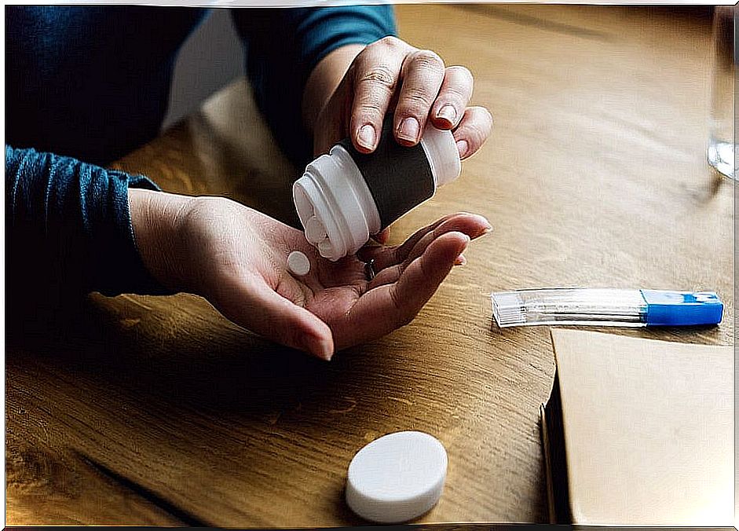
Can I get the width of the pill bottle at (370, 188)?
0.044m.
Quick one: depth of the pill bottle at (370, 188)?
0.602m.
